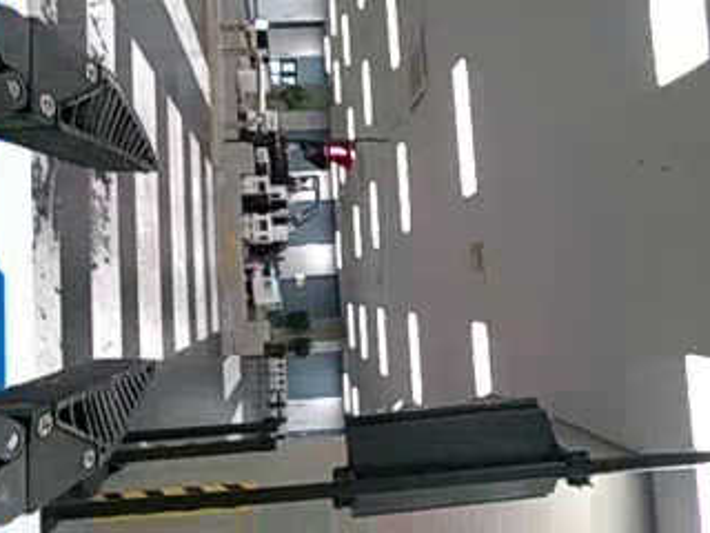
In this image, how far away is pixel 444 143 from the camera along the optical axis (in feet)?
15.96

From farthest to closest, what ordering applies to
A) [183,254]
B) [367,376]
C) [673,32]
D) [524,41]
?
1. [367,376]
2. [183,254]
3. [524,41]
4. [673,32]

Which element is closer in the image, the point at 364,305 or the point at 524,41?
the point at 524,41

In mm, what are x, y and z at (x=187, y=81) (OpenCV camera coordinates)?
(-1597, -1768, 4435)

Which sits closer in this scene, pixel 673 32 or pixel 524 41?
pixel 673 32

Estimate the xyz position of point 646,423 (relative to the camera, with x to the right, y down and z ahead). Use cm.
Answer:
(138.6, 74.9, 240.1)

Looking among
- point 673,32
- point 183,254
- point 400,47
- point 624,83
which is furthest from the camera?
point 400,47

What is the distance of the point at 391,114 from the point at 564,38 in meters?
3.91

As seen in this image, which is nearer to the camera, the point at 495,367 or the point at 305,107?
the point at 495,367

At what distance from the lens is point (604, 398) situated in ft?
8.89

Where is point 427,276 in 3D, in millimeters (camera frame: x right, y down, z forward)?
(821, 116, 5664)

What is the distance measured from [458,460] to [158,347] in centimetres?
221.6

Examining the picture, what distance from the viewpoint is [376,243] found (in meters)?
7.42

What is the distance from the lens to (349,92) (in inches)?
300.08

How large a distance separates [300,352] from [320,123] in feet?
13.41

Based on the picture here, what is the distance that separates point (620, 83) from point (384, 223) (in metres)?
4.72

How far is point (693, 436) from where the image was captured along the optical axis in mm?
2141

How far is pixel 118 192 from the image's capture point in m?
2.56

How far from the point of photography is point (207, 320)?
4.70 metres

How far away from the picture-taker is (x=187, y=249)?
4.10 metres

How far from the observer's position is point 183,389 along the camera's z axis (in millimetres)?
3645

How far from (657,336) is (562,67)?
1630 millimetres

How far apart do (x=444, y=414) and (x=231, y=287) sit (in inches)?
173.95
